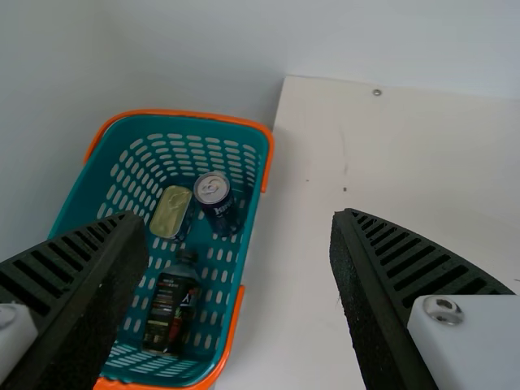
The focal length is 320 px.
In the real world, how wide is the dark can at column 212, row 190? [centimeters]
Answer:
5.0
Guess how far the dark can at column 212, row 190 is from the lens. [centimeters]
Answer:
48.0
